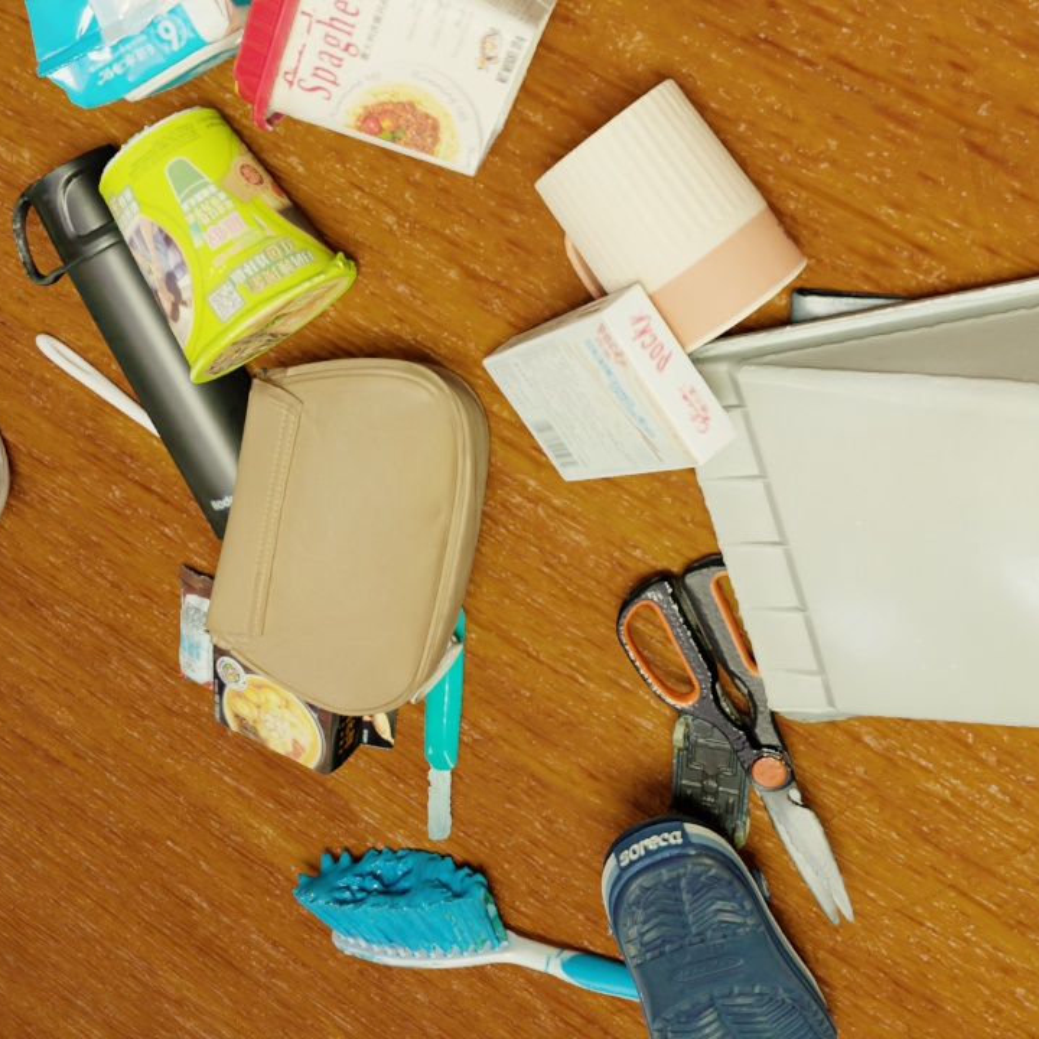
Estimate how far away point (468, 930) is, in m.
0.92
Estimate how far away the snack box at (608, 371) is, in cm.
66.6
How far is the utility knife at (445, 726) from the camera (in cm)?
89.7
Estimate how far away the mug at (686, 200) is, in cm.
63.7
